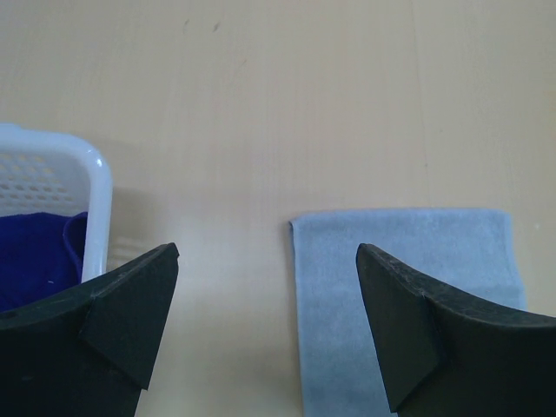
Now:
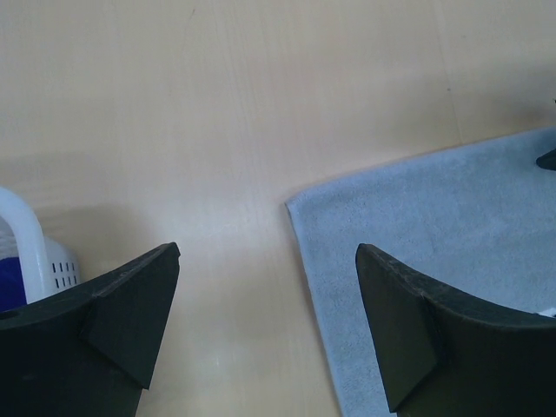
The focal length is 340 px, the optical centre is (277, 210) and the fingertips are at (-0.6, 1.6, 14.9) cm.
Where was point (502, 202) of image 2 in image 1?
[455, 258]
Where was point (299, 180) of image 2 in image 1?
[303, 207]
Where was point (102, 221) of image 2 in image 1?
[132, 206]
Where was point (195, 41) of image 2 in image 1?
[242, 82]
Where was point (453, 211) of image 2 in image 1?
[419, 257]
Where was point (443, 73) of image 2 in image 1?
[423, 152]
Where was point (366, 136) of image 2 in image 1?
[360, 185]
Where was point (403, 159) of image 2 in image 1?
[386, 208]
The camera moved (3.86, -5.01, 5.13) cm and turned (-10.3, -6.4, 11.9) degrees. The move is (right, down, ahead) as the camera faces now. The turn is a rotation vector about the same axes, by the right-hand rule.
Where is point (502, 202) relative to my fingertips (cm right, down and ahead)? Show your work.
In image 1: (455, 258)
Lens distortion: small
Corrected for the turn = (455, 258) rotated by (10.3, 6.4, -11.9) degrees = (507, 154)
Disparity in y = 154 - 202 = -48 px
Pixels from centre = 154 - 210 = -56 px
Depth = (focal length × move down - pixels from centre × move ahead) / disparity = (340 × (-5.01) - (-56) × 5.13) / (-48) = (-1703.4 - (-287.28)) / (-48) = -1416.12 / (-48) = 29.5 cm
Right of the camera ≈ 20.0 cm
Down from the camera ≈ -0.7 cm
Offset = (right, down, depth) - fingertips = (20.0, -0.7, 29.5) - (-0.6, 1.6, 14.9) = (20.6, -2.3, 14.6) cm
Between the fingers? no
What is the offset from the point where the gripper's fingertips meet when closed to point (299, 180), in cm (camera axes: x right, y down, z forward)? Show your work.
In image 1: (303, 207)
Lens distortion: small
Corrected for the turn = (303, 207) rotated by (10.3, 6.4, -11.9) degrees = (335, 135)
Disparity in y = 135 - 180 = -45 px
Pixels from centre = 135 - 210 = -75 px
Depth = (focal length × move down - pixels from centre × move ahead) / disparity = (340 × (-5.01) - (-75) × 5.13) / (-45) = (-1703.4 - (-384.75)) / (-45) = -1318.65 / (-45) = 29.3 cm
Right of the camera = (x - centre x) × depth / focal length = (299 - 277) × 29.3 / 340 = 1.9 cm
Down from the camera = (y - centre y) × depth / focal length = (180 - 210) × 29.3 / 340 = -2.6 cm
Offset = (right, down, depth) - fingertips = (1.9, -2.6, 29.3) - (-0.6, 1.6, 14.9) = (2.5, -4.2, 14.4) cm
Between the fingers? no
